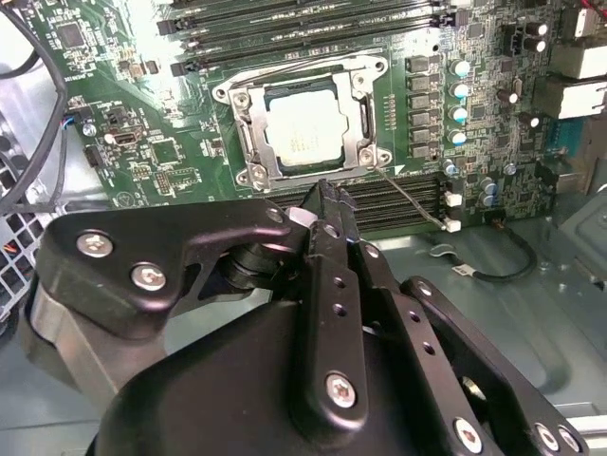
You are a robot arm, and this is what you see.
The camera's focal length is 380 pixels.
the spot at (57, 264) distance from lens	6.4 cm
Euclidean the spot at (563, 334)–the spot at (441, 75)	15.3 cm
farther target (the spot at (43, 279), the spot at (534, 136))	The spot at (534, 136)
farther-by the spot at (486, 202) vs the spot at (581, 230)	4.9 cm
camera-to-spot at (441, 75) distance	21.6 cm
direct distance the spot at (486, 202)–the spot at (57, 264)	25.0 cm
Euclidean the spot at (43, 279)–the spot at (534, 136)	26.5 cm
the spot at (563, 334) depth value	18.5 cm
